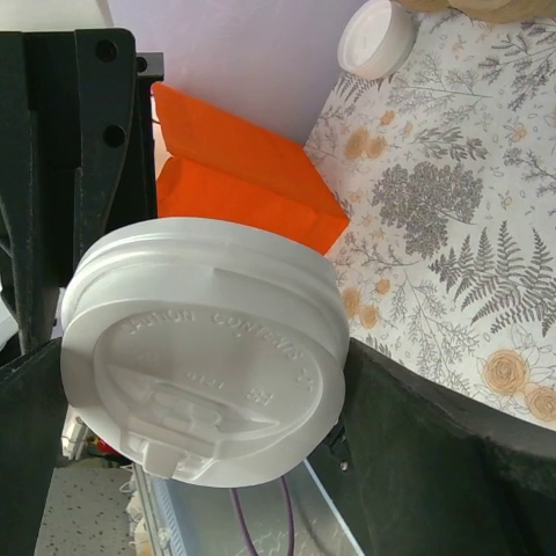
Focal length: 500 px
Question: Checking: how far is the round white plastic lid at x=210, y=336 from my camera right now (m)?
Answer: 0.113

